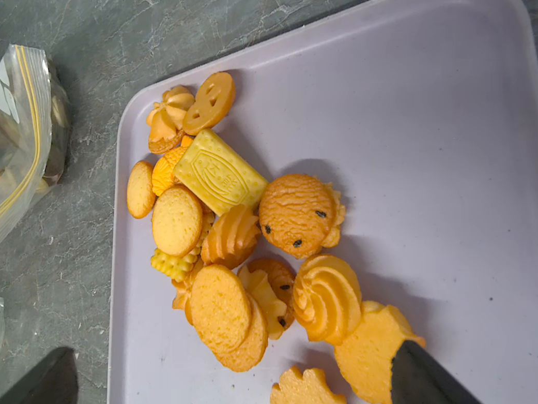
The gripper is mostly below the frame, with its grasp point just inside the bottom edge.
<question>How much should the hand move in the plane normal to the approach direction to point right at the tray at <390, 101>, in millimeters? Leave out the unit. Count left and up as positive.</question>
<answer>-84, +39</answer>
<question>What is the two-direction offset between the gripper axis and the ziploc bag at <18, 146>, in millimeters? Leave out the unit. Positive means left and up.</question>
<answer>+192, -29</answer>
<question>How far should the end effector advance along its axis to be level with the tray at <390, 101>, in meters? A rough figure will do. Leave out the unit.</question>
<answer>0.12</answer>
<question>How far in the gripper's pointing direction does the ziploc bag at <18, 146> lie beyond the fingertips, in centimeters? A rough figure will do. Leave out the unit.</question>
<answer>23</answer>
